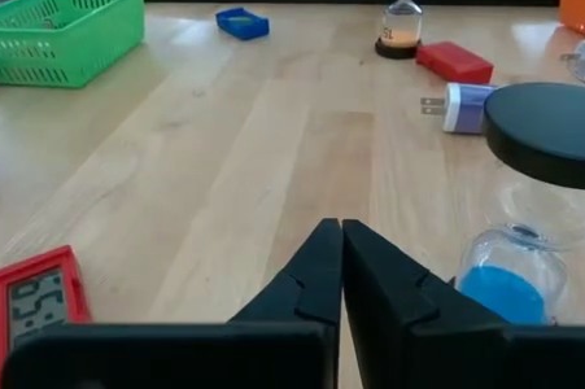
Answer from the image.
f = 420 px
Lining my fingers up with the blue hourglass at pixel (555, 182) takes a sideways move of 5.6 cm to the right.
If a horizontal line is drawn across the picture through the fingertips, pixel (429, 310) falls below it.
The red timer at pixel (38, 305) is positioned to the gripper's left.
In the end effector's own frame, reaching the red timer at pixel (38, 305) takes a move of 12.0 cm to the left, 6.2 cm down and 4.7 cm forward.
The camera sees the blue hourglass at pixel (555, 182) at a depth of 10.7 cm.
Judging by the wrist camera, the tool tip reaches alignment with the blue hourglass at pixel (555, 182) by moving up.
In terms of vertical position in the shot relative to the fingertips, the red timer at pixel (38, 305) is further down.
